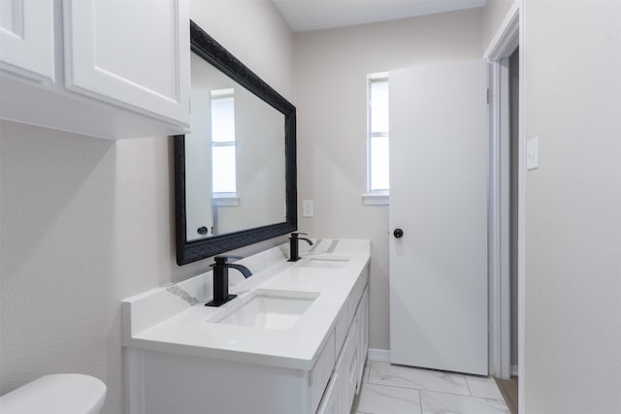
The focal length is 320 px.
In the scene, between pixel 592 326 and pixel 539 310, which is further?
pixel 539 310

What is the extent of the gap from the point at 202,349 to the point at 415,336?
176 cm

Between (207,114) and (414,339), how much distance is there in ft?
6.46

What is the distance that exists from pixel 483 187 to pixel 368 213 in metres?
0.79

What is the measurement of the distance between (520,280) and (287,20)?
226cm

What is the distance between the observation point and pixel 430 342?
2.20 meters

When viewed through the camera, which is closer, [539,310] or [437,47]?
[539,310]

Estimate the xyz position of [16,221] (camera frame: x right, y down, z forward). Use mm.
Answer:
(-646, 32, 699)

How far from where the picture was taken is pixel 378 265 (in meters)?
2.41

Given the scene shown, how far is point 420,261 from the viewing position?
2.21 metres

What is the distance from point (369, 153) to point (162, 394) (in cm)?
197

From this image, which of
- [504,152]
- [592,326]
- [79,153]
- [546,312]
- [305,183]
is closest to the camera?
[79,153]

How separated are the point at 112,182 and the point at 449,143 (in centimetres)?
197

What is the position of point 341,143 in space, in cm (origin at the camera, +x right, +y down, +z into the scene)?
(24, -49, 246)

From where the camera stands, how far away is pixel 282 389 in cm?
86

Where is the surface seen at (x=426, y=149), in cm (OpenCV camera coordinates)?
(79, -39, 218)

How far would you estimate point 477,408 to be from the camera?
1.83 meters

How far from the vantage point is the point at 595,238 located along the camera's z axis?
0.98 meters

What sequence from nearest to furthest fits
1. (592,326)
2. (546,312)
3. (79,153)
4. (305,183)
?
(79,153) < (592,326) < (546,312) < (305,183)

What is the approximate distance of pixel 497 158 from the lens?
2.10 m

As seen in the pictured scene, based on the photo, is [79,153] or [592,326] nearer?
[79,153]

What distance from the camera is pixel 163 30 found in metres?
0.75

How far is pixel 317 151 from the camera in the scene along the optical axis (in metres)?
2.50
